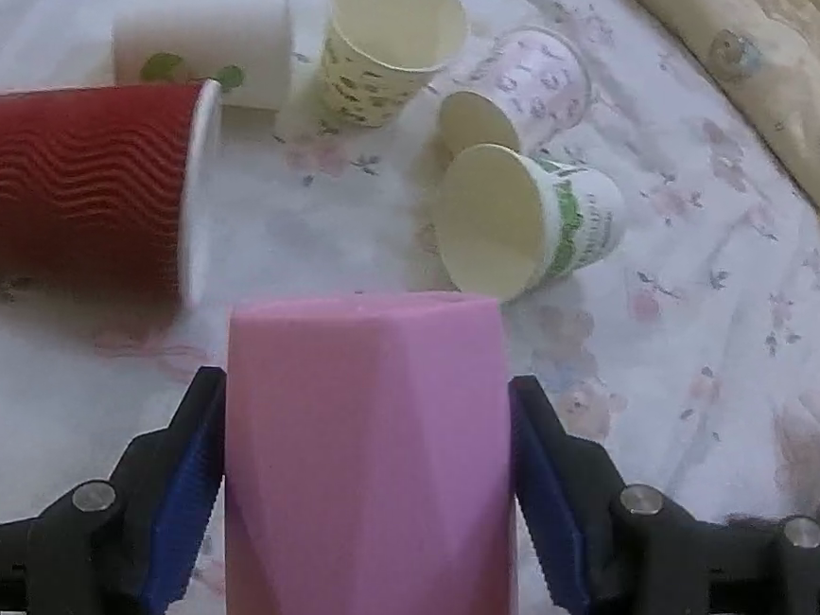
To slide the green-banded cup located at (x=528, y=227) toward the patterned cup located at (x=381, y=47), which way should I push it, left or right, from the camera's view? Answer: left
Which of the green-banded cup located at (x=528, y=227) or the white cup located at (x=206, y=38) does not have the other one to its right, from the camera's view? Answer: the green-banded cup
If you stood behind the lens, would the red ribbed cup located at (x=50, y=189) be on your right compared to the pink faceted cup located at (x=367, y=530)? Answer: no
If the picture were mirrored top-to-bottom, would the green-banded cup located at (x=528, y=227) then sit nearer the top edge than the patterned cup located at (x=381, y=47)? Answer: yes
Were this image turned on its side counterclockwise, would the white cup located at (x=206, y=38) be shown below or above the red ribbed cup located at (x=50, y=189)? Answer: above
